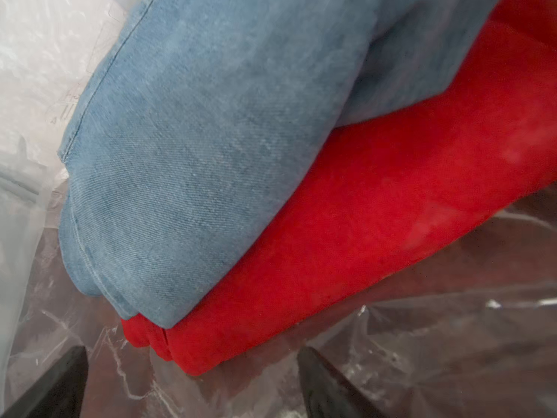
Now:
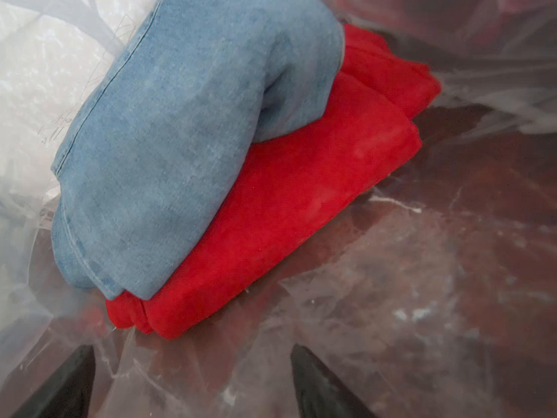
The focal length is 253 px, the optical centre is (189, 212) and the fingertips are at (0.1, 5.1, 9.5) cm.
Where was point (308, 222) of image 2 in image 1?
[404, 253]
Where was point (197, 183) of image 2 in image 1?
[241, 193]
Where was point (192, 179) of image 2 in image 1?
[235, 187]
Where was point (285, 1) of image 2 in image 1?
out of view
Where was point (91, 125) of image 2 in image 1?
[100, 102]
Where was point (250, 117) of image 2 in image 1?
[337, 97]
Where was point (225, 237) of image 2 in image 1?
[276, 261]
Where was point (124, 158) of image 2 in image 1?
[140, 149]
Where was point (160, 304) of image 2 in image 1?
[185, 333]
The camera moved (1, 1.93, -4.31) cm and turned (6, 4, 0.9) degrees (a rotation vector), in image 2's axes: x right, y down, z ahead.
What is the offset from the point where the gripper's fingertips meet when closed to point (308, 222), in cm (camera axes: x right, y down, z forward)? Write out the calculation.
Match in image 1: (404, 253)
Lens distortion: small
Without the rotation = (404, 253) rotated by (-6, -4, -0.9) degrees = (380, 275)
Parallax in x = 380 - 308 = 72 px
Pixels from centre = 380 - 189 = 191 px
Depth = (focal length × move right - pixels from centre × move ahead) / parallax = (253 × 1 - 191 × (-4.31)) / 72 = (253 - (-823.21)) / 72 = 1076.21 / 72 = 14.9 cm
Right of the camera = (x - centre x) × depth / focal length = (308 - 189) × 14.9 / 253 = 7.0 cm
Down from the camera = (y - centre y) × depth / focal length = (222 - 212) × 14.9 / 253 = 0.6 cm
Offset = (right, down, depth) - fingertips = (7.0, 0.6, 14.9) - (0.1, 5.1, 9.5) = (6.9, -4.5, 5.4) cm
Between the fingers? no
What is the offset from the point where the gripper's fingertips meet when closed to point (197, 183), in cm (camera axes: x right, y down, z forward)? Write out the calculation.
Match in image 1: (241, 193)
Lens distortion: small
Without the rotation = (241, 193) rotated by (-6, -4, -0.9) degrees = (223, 219)
Parallax in y = 219 - 183 = 36 px
Pixels from centre = 219 - 212 = 7 px
Depth = (focal length × move down - pixels from centre × move ahead) / parallax = (253 × 1.93 - 7 × (-4.31)) / 36 = (488.29 - (-30.17)) / 36 = 518.46 / 36 = 14.4 cm
Right of the camera ≈ 0.4 cm
Down from the camera ≈ -1.5 cm
Offset = (right, down, depth) - fingertips = (0.4, -1.5, 14.4) - (0.1, 5.1, 9.5) = (0.3, -6.6, 4.9) cm
Between the fingers? no
